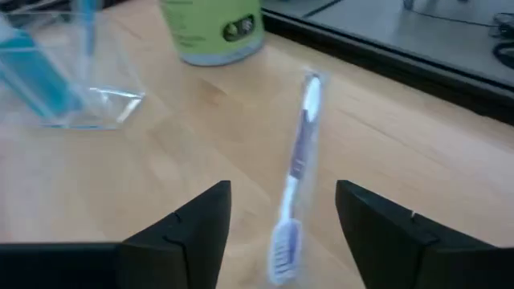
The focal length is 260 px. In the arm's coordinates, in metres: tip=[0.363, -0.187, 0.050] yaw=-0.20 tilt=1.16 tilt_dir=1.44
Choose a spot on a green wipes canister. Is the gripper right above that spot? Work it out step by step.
Green wipes canister: at (217, 28)
Where the gripper would land: (289, 233)
Offset right in the picture ≈ -0.052 m
Offset up in the picture ≈ 0.190 m
Picture right, in the arm's axes = (cos(yaw), sin(yaw)) = (cos(-0.20), sin(-0.20)) = (0.980, -0.199)
Picture up, in the arm's axes = (-sin(yaw), cos(yaw)) = (0.199, 0.980)
Move = offset right × picture right + offset up × picture up = -0.052 × (0.980, -0.199) + 0.190 × (0.199, 0.980) = (-0.013, 0.197) m
Target = tip + move = (0.363, -0.187) + (-0.013, 0.197) = (0.350, 0.010) m
Length of the move = √((-0.013)² + 0.197²) = 0.197 m
Lined up (within 0.02 m)? 0.197 ≥ 0.02, so no
